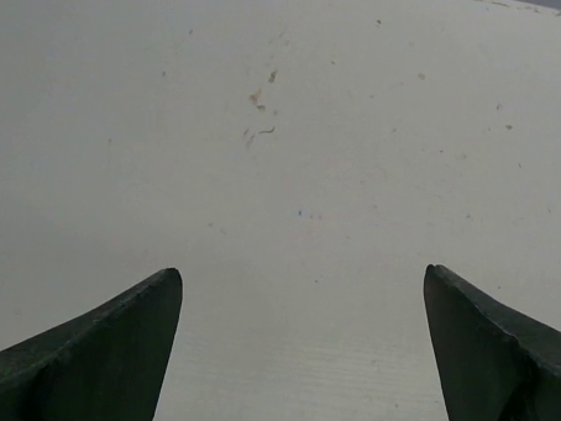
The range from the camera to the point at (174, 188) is 43.5 cm.
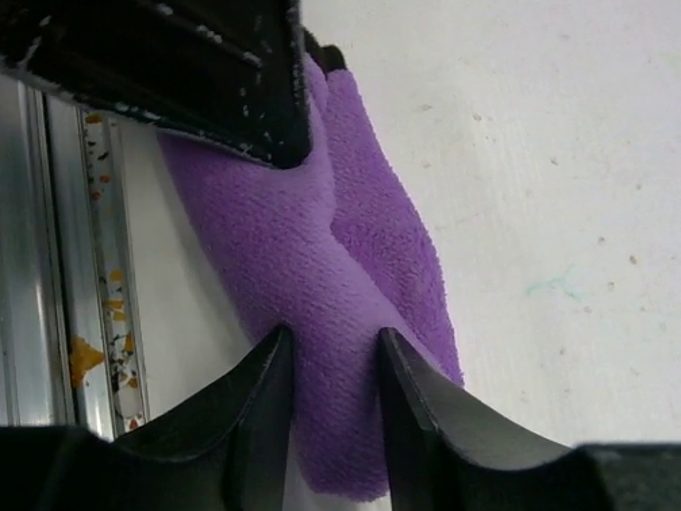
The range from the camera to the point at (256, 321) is 14.2 cm.
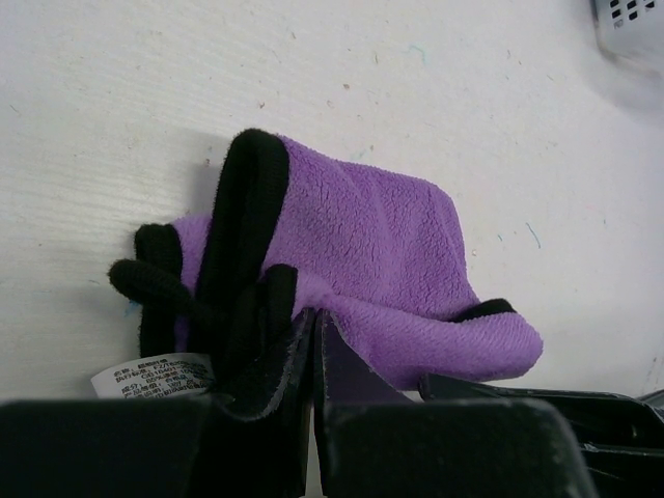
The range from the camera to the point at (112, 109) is 13.3 cm.
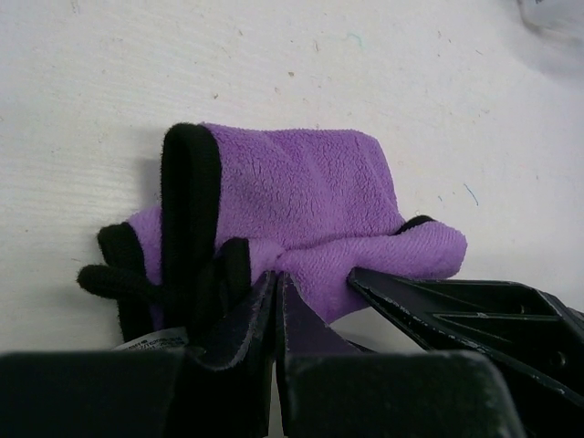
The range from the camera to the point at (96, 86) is 13.8 cm.
